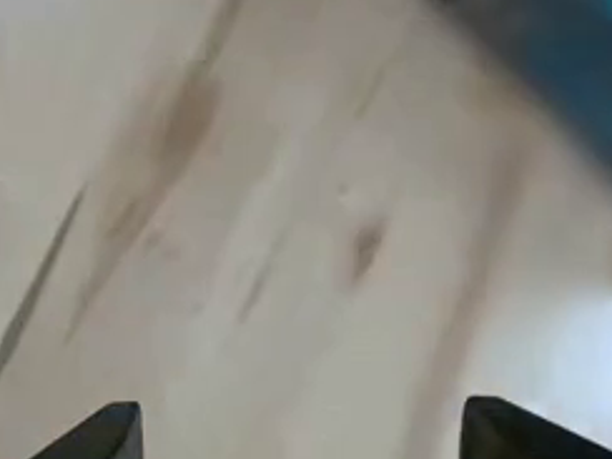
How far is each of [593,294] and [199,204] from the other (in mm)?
156

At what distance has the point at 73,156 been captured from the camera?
220mm

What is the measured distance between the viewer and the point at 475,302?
28.0 cm

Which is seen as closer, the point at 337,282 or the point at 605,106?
the point at 337,282

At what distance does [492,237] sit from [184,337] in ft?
0.397

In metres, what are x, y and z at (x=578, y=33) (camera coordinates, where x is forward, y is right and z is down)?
(0.273, 0.086, -0.061)

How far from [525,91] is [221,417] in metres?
0.166

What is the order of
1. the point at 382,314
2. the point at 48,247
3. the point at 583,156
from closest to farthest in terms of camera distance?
the point at 48,247 → the point at 382,314 → the point at 583,156

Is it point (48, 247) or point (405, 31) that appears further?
point (405, 31)

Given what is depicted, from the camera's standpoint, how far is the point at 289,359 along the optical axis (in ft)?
0.782

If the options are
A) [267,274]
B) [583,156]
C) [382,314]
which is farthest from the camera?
[583,156]

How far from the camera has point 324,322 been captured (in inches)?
9.74

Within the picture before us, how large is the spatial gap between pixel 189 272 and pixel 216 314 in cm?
1.4

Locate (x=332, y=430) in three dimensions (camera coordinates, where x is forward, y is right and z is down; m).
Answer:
(0.242, 0.008, 0.060)

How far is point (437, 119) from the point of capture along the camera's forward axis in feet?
0.935

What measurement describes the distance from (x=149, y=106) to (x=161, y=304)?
57 millimetres

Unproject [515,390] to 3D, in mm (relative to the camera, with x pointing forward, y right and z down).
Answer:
(280, 71, 55)

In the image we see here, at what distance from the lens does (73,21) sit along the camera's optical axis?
0.229 metres

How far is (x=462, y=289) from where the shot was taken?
27.9 cm

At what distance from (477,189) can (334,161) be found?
0.058m

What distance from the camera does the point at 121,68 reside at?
232mm

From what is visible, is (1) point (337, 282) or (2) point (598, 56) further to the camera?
(2) point (598, 56)

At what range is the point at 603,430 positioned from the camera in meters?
0.294
